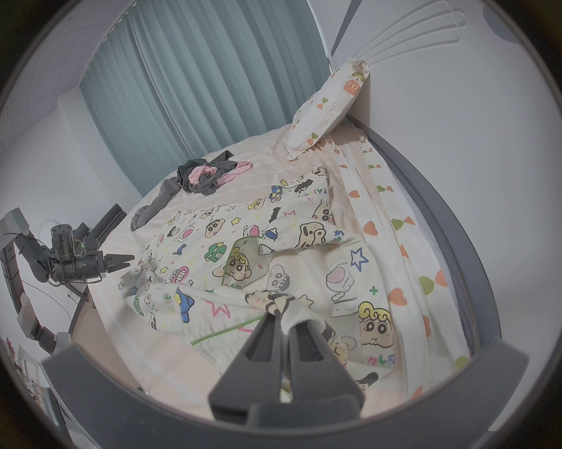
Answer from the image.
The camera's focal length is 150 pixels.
### Going by depth from the camera, is the spot at column 224, row 255 the nearer one relative to the spot at column 339, row 278?
no

### Along the viewing direction, how far away is the spot at column 376, row 283?
around 13.1 cm

### Let me know the depth of the spot at column 251, row 94.
around 111.9 cm

### Is it the spot at column 282, row 240 or the spot at column 348, row 311 that's closer to the camera?
the spot at column 348, row 311

